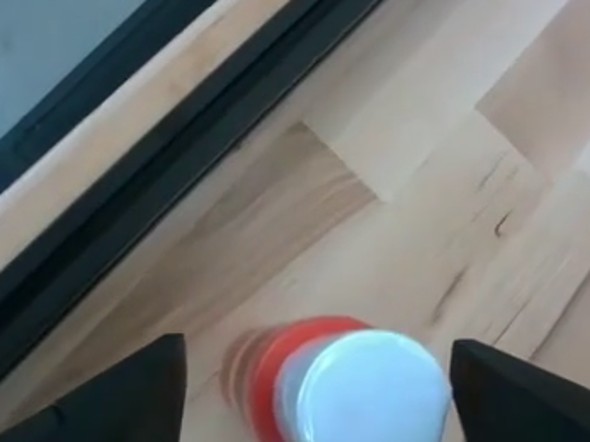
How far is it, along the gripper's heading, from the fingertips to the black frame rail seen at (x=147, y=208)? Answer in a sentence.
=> The forward distance from the fingertips along the approach axis to the black frame rail seen at (x=147, y=208) is 6.9 cm.
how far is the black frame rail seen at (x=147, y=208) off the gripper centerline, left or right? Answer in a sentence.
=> Laterally, the black frame rail seen at (x=147, y=208) lies away from the gripper tips by 4.8 cm to the left.
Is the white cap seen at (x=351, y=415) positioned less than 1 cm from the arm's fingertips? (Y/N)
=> N
